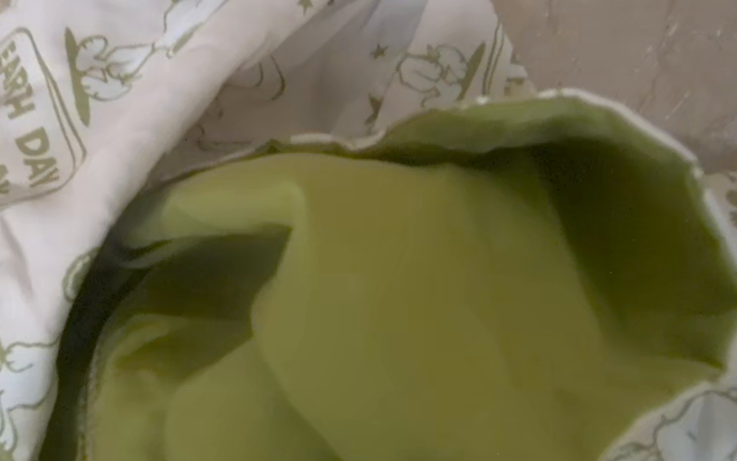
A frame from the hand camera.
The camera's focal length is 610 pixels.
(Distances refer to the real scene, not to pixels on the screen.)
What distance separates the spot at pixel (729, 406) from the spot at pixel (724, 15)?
approx. 0.144m
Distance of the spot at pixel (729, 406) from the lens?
approx. 0.201m
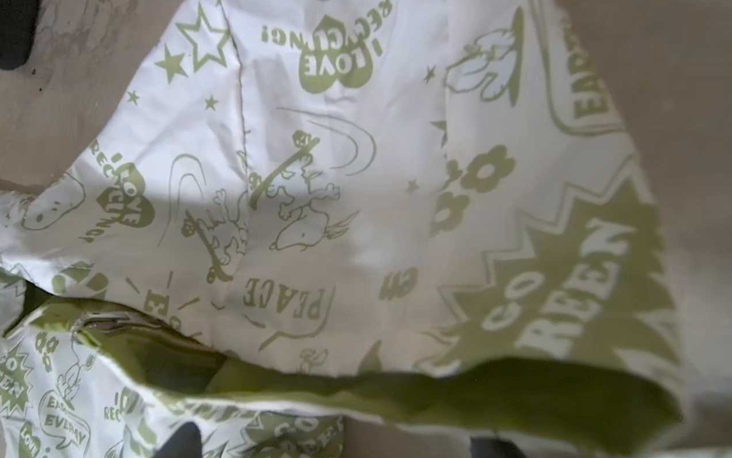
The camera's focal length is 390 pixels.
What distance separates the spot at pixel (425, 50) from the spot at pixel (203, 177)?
approx. 0.118m
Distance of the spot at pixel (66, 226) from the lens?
approx. 0.182m
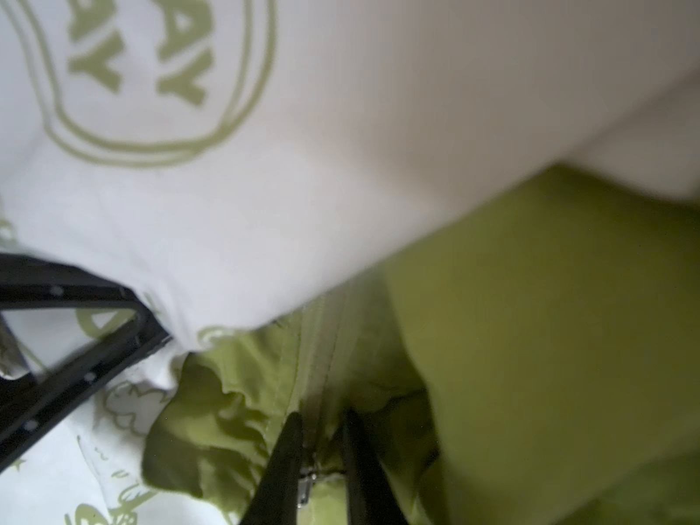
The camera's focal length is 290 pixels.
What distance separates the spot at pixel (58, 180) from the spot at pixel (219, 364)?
approx. 0.064m
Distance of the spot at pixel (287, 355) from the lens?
approx. 0.090m
